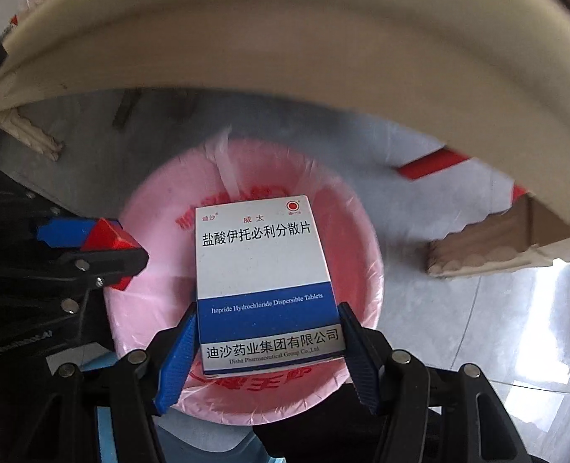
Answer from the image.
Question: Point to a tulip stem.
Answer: Not in the image

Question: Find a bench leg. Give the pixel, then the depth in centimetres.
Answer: (x=481, y=252), 27 cm

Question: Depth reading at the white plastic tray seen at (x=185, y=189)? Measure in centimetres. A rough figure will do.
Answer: Not found

